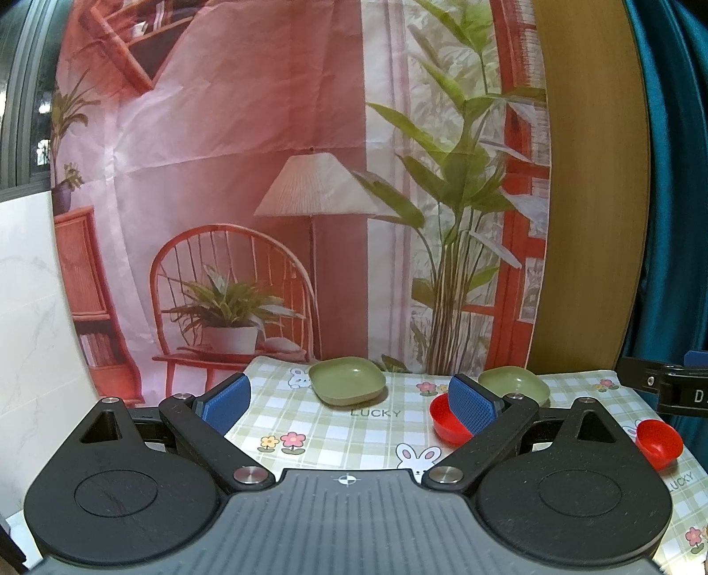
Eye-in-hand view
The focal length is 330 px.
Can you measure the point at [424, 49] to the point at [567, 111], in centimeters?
36 cm
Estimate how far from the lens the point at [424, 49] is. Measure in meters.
0.50 m
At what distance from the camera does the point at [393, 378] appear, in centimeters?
72 cm
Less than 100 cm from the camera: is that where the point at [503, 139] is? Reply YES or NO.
YES
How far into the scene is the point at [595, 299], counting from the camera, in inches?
26 in
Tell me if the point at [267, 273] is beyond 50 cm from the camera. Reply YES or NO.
YES
